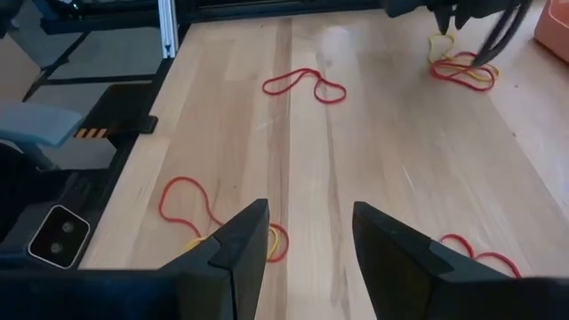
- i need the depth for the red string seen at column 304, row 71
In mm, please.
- 397 millimetres
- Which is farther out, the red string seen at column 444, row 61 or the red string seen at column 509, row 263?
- the red string seen at column 444, row 61
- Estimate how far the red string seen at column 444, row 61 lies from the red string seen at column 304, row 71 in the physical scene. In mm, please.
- 189 millimetres
